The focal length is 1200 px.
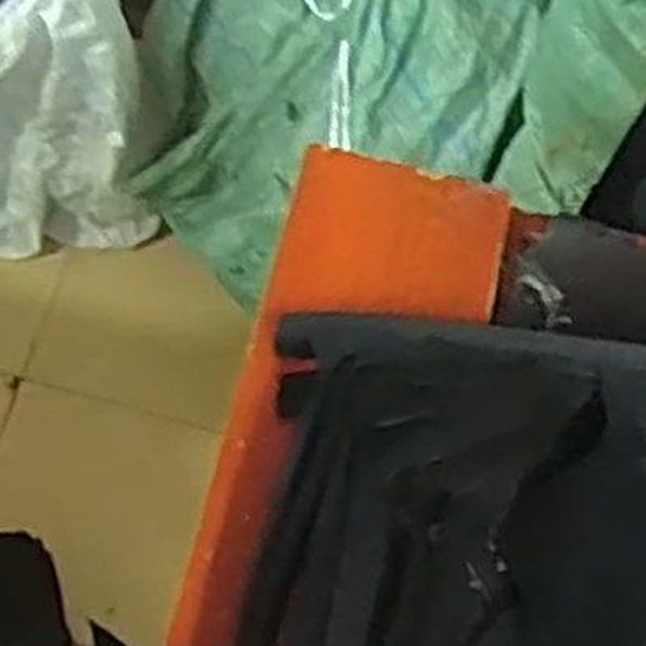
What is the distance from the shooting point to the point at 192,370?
159.4 cm

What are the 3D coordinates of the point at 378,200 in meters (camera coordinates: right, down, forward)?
(0.028, -0.063, 0.617)

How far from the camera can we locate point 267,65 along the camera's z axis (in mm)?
1344

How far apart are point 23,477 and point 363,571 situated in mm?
1117

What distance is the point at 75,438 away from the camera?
5.137 ft

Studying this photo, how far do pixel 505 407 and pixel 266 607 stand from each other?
14.1cm

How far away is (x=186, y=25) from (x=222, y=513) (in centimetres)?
92.1

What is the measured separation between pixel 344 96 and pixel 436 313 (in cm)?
73.4

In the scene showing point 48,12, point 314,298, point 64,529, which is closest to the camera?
point 314,298

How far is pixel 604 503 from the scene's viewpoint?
1.840 feet

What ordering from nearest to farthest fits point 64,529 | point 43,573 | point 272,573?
point 272,573
point 43,573
point 64,529

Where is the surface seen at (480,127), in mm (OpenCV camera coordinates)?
(167, -208, 1284)

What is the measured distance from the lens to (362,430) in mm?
543

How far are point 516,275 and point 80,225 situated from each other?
110.1 cm

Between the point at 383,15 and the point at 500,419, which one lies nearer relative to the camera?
the point at 500,419

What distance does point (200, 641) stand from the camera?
0.519 meters

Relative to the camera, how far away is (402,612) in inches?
20.39

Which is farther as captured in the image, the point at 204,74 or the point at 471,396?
the point at 204,74

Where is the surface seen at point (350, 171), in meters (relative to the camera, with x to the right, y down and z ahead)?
(0.014, -0.079, 0.625)

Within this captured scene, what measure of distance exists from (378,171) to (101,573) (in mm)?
1018

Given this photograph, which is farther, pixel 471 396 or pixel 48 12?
pixel 48 12

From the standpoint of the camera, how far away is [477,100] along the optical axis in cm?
125.1

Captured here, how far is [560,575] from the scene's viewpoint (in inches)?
21.86
